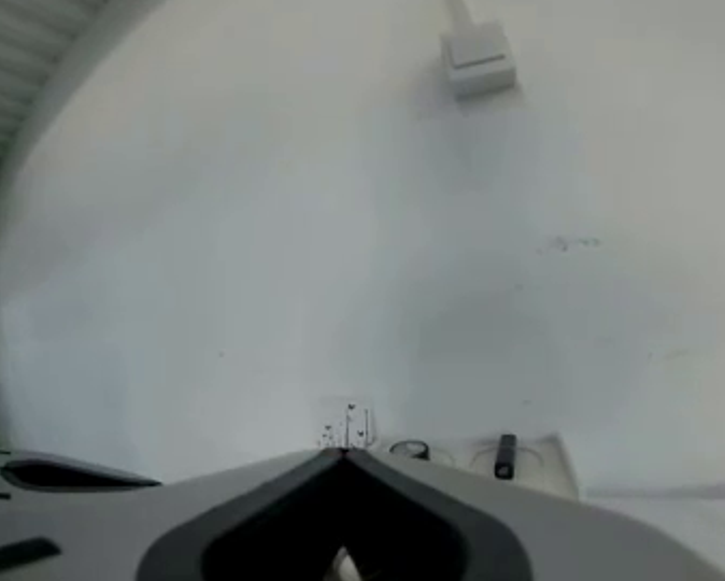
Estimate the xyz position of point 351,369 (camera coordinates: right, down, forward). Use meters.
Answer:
(-0.015, 0.115, 0.467)

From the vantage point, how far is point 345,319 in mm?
472

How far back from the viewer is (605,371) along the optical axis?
340mm

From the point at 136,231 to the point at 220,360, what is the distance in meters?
0.415

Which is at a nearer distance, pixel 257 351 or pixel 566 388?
pixel 566 388

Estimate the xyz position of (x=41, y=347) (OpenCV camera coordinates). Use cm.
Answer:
(-130.8, 24.2, 97.4)

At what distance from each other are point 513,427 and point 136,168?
0.961m

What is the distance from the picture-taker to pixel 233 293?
0.555m

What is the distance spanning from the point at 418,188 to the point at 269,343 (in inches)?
13.31

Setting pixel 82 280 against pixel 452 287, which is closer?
pixel 452 287

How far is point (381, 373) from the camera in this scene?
450mm

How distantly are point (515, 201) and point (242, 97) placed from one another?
0.532m

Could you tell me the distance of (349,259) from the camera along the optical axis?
0.470 m

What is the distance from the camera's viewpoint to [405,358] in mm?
437

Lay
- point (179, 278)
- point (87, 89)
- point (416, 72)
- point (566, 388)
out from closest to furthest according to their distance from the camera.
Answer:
point (566, 388) → point (416, 72) → point (179, 278) → point (87, 89)

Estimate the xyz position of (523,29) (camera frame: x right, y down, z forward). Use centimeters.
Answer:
(23.5, -36.9, 36.4)

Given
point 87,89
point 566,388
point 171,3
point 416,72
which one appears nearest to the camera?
point 566,388

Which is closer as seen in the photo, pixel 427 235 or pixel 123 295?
pixel 427 235

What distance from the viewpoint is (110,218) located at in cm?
73.7

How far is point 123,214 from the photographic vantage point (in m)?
0.710

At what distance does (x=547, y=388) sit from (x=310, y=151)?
481 millimetres

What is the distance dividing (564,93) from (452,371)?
1.293 feet

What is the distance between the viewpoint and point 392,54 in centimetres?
43.9
